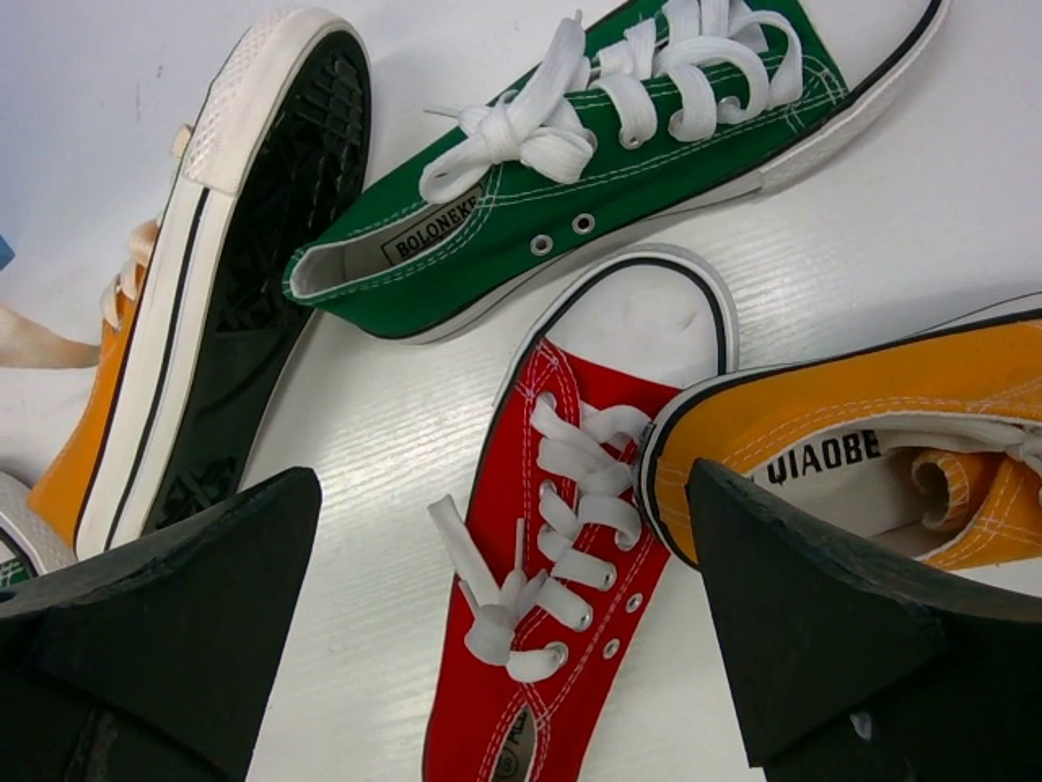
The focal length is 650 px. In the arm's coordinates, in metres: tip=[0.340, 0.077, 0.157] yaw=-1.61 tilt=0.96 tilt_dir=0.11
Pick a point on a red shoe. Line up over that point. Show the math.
Red shoe: pixel (559, 562)
Spot straight below the gripper: (557, 466)
Gap right in the image ≈ 0.002 m
Gap up in the image ≈ -0.031 m
Image right, in the arm's axes = (cos(yaw), sin(yaw)) = (cos(-1.61), sin(-1.61)) = (-0.039, -0.999)
Image up, in the arm's axes = (-sin(yaw), cos(yaw)) = (0.999, -0.039)
Move = gap right × image right + gap up × image up = 0.002 × (-0.039, -0.999) + (-0.031) × (0.999, -0.039) = (-0.031, -0.001) m
Goal = tip + move = (0.340, 0.077) + (-0.031, -0.001) = (0.309, 0.076) m
Distance to move = √((-0.031)² + (-0.001)²) = 0.031 m
Lined up to begin with (within 0.02 m)? 0.031 ≥ 0.02, so no
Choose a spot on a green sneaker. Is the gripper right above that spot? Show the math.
Green sneaker: pixel (704, 105)
Spot straight below the gripper: (557, 466)
Gap right in the image ≈ 0.052 m
Gap up in the image ≈ 0.112 m
Image right, in the arm's axes = (cos(yaw), sin(yaw)) = (cos(-1.61), sin(-1.61)) = (-0.039, -0.999)
Image up, in the arm's axes = (-sin(yaw), cos(yaw)) = (0.999, -0.039)
Move = gap right × image right + gap up × image up = 0.052 × (-0.039, -0.999) + 0.112 × (0.999, -0.039) = (0.110, -0.056) m
Goal = tip + move = (0.340, 0.077) + (0.110, -0.056) = (0.450, 0.021) m
Distance to move = √(0.110² + (-0.056)²) = 0.123 m
Lined up (within 0.02 m)? 0.123 ≥ 0.02, so no
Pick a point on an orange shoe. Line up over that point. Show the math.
Orange shoe: pixel (201, 329)
Spot straight below the gripper: (557, 466)
Gap right in the image ≈ -0.119 m
Gap up in the image ≈ 0.048 m
Image right, in the arm's axes = (cos(yaw), sin(yaw)) = (cos(-1.61), sin(-1.61)) = (-0.039, -0.999)
Image up, in the arm's axes = (-sin(yaw), cos(yaw)) = (0.999, -0.039)
Move = gap right × image right + gap up × image up = -0.119 × (-0.039, -0.999) + 0.048 × (0.999, -0.039) = (0.053, 0.117) m
Goal = tip + move = (0.340, 0.077) + (0.053, 0.117) = (0.393, 0.194) m
Distance to move = √(0.053² + 0.117²) = 0.128 m
Lined up to begin with (within 0.02 m)? 0.128 ≥ 0.02, so no
